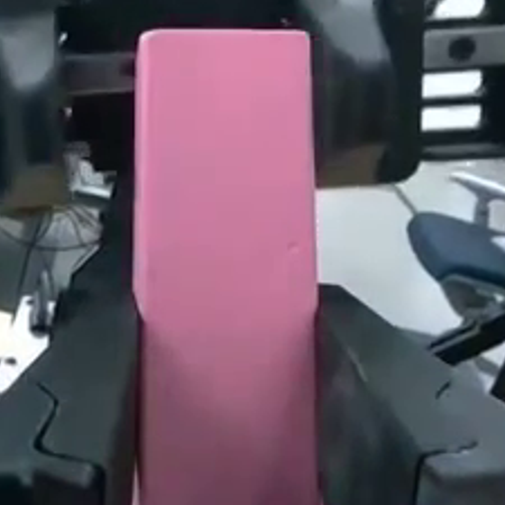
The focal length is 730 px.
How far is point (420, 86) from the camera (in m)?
0.160
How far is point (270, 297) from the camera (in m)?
0.097
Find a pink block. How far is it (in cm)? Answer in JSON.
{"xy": [223, 283], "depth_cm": 9.6}
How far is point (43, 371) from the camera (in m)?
0.078
